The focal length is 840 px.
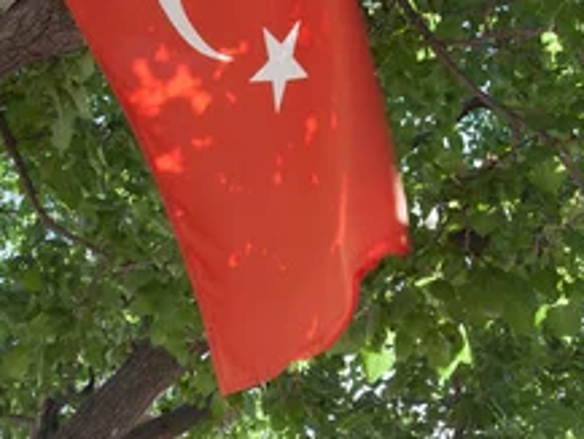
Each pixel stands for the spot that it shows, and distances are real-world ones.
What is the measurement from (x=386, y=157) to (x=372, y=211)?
14 centimetres

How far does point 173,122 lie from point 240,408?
265 centimetres

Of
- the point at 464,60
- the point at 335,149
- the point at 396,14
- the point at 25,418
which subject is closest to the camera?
the point at 335,149

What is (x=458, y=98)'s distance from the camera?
4.26 metres

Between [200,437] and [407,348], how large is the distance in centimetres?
403

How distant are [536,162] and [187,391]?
2.96 metres

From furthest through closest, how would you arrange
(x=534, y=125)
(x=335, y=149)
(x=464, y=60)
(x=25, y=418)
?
(x=25, y=418) → (x=464, y=60) → (x=534, y=125) → (x=335, y=149)

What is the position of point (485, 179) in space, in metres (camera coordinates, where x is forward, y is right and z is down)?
(3.36, 0.78, -0.16)

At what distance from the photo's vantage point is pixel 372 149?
6.60 feet

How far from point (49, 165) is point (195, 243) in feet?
6.13

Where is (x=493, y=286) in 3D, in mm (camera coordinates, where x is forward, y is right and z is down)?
(3195, 777, 261)

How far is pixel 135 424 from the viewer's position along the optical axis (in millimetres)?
5389

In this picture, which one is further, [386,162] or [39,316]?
[39,316]

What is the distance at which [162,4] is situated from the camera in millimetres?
2143

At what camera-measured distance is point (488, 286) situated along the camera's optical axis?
3198mm

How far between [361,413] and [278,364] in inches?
113

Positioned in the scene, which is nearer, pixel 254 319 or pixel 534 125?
pixel 254 319

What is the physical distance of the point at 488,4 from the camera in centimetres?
370

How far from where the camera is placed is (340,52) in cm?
196

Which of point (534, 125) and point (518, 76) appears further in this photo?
point (518, 76)

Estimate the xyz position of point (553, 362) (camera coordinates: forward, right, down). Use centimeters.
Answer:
(593, 188, 103)

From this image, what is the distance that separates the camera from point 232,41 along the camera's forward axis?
207cm

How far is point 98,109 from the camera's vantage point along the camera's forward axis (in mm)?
5167
